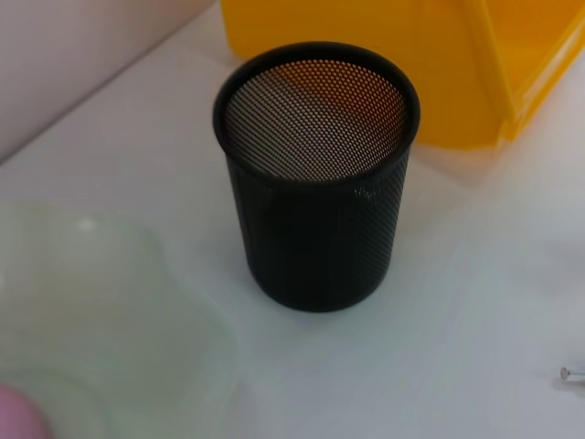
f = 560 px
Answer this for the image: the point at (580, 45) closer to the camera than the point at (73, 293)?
No.
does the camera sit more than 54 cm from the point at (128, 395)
No.
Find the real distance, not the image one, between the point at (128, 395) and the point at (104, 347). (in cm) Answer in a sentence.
It's about 2.8 cm.
